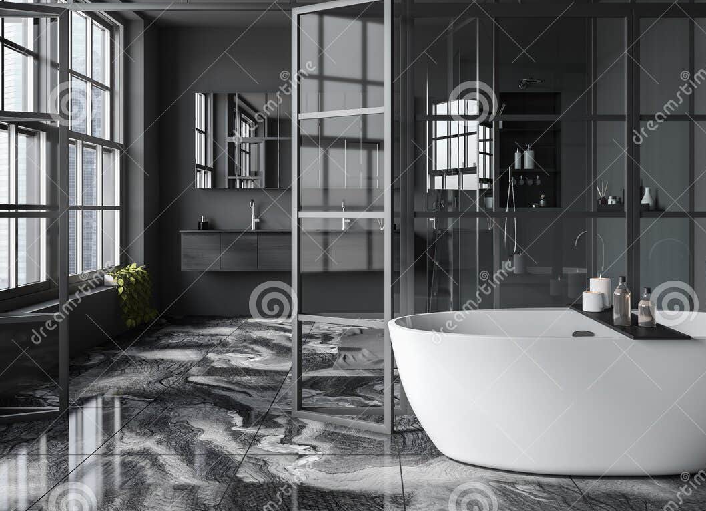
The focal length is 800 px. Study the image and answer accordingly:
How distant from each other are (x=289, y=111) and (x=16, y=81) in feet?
10.3

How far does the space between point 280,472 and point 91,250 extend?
409cm

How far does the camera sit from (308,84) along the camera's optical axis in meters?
4.09

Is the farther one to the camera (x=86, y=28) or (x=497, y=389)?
(x=86, y=28)

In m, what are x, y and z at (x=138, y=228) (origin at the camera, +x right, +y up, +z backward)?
(-1.98, 0.25, -7.46)

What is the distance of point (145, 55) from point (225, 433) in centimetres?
469

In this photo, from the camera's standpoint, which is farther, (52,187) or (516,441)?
(52,187)

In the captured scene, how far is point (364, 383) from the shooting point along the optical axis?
4710 mm

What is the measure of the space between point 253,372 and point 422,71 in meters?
2.24

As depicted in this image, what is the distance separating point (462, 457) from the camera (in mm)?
3238

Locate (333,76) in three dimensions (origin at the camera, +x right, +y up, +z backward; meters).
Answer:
(-0.10, 0.90, -4.01)

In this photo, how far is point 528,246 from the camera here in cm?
410

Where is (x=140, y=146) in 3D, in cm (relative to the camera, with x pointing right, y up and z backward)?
(-196, 101, -743)

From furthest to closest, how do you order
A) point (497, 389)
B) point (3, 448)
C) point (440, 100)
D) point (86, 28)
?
point (86, 28) > point (440, 100) > point (3, 448) > point (497, 389)

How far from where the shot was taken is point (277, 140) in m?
7.68

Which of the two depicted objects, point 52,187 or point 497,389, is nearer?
point 497,389

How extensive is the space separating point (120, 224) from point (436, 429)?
4.85 m

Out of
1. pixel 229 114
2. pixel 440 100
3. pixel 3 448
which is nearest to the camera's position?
pixel 3 448

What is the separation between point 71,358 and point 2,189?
1694 mm

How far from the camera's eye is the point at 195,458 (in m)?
3.41

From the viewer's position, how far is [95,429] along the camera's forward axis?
3871 mm

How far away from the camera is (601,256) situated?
13.4ft

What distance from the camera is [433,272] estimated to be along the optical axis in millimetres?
4159
